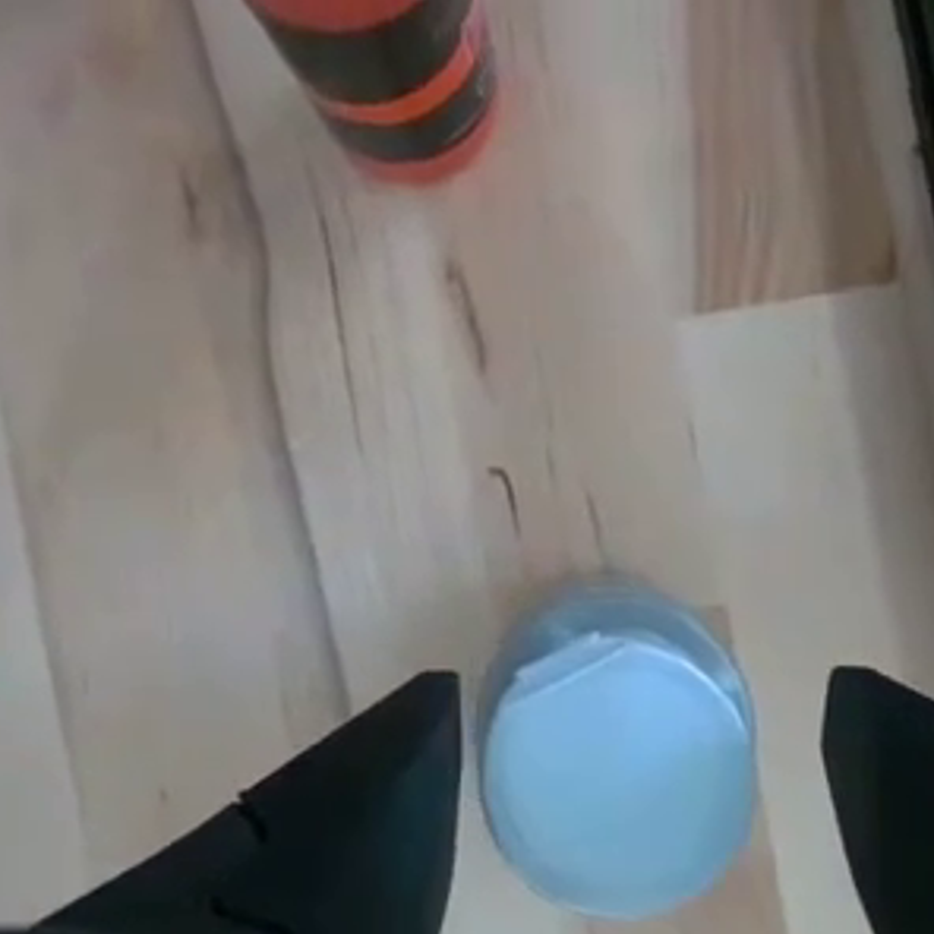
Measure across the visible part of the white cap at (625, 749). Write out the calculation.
Real size ~ 2.6 cm
Endpoints: (481, 749), (755, 749)
Size in pixels = 755 - 481 = 274 px
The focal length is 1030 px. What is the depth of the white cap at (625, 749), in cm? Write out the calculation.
Depth = focal length * real size / size in pixels = 1030 * 2.6 / 274 = 9.8 cm
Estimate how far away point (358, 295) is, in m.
0.20
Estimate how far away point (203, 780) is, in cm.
19.9
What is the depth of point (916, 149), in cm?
19.4
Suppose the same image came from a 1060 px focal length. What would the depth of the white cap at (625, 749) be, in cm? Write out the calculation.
Depth = focal length * real size / size in pixels = 1060 * 2.6 / 274 = 10.1 cm
